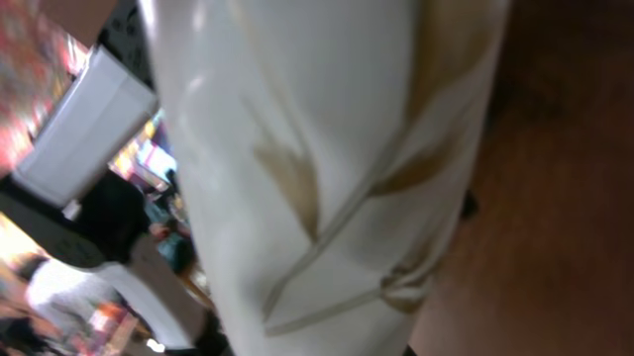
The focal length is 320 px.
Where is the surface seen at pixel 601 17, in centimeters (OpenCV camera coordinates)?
(39.8, -22.1, 44.2)

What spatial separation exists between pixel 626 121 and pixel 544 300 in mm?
211

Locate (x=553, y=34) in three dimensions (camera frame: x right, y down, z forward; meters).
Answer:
(0.371, -0.222, 0.494)

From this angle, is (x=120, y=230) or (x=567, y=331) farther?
(x=120, y=230)

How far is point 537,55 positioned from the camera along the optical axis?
492 millimetres

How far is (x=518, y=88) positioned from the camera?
1.580 ft

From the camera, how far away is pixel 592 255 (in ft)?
0.940

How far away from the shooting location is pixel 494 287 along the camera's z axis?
1.102 ft

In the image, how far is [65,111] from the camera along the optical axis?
267 mm

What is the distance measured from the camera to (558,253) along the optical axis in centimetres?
30.9

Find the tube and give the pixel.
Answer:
(317, 148)

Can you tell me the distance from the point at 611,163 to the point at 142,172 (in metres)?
2.930

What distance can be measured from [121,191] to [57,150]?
0.342 ft

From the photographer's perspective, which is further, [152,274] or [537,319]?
[152,274]

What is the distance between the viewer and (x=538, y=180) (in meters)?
0.369

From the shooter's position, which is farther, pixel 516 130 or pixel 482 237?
pixel 516 130

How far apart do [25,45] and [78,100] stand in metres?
2.864

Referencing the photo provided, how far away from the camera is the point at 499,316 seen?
1.033 feet
